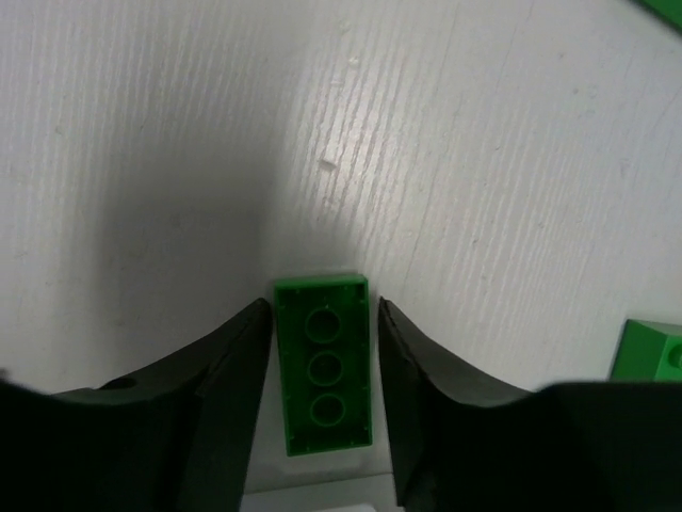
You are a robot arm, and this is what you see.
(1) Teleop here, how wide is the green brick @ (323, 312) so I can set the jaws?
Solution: 3.1 cm
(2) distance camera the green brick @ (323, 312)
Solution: 14.3 cm
